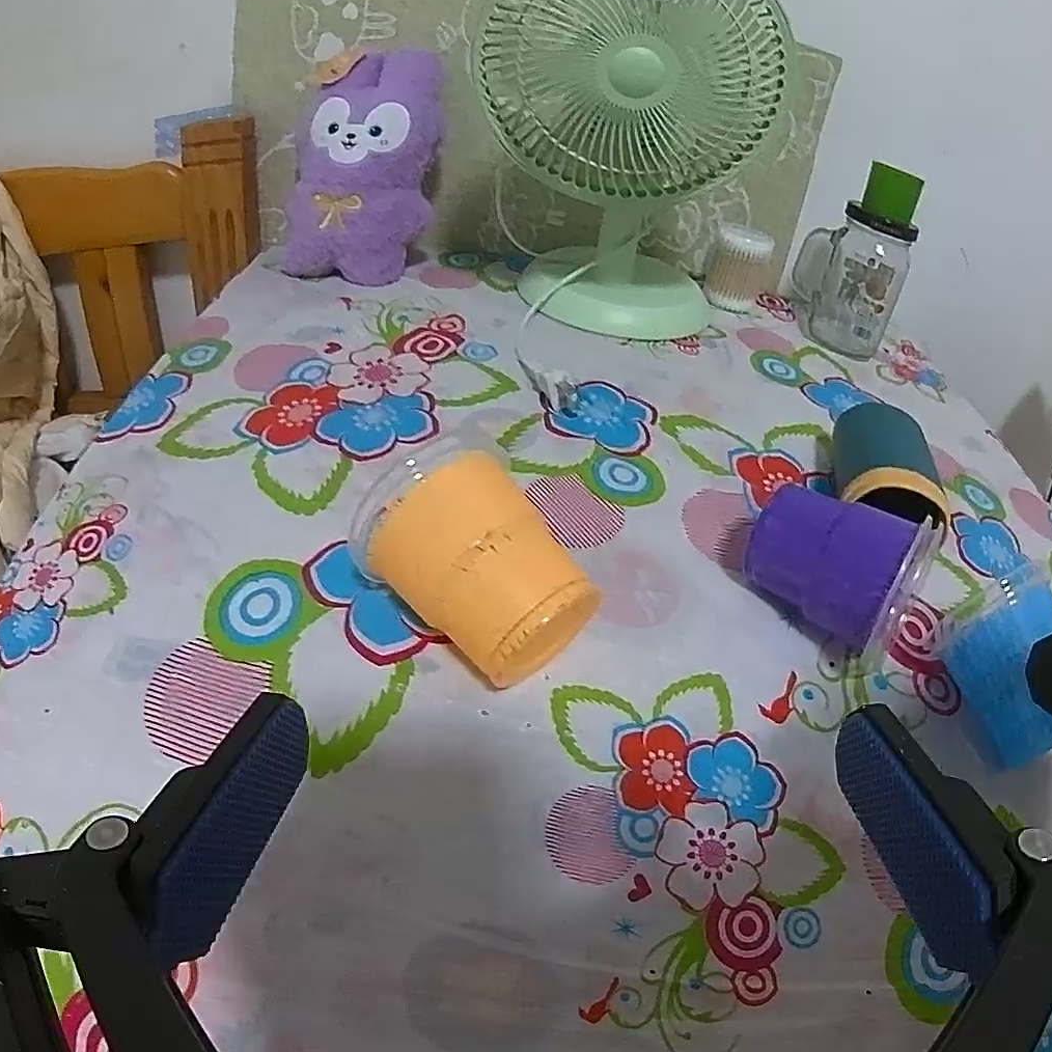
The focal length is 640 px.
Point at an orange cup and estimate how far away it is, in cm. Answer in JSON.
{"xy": [478, 568], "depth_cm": 22.2}
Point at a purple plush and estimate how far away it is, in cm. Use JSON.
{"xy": [360, 166], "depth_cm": 45.5}
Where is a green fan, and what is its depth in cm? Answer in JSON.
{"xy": [630, 102], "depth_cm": 34.1}
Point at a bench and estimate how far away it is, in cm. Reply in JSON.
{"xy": [125, 258], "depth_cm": 52.5}
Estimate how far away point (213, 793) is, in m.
0.075
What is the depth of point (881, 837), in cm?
8.8
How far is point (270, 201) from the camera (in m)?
0.548
